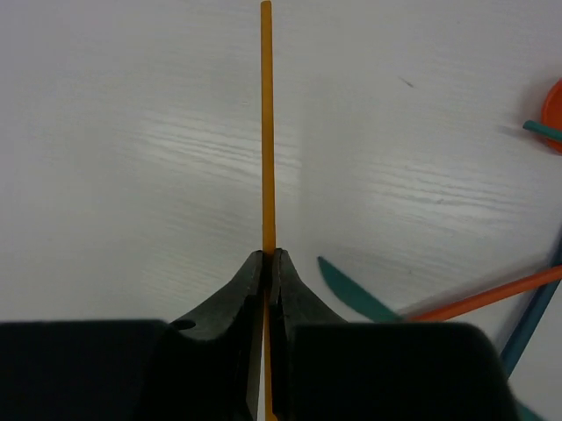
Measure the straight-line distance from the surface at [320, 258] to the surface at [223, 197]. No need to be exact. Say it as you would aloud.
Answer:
seven centimetres
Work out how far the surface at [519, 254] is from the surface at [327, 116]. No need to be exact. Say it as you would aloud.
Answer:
thirteen centimetres
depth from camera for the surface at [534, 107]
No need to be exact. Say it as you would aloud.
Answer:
nineteen centimetres
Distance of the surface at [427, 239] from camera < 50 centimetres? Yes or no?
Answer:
yes
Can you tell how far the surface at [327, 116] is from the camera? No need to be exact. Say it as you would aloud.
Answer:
twenty centimetres
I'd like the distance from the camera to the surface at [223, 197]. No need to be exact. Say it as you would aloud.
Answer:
twenty-two centimetres
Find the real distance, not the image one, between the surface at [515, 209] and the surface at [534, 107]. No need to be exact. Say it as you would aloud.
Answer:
six centimetres
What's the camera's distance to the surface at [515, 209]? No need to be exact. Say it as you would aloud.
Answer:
nineteen centimetres
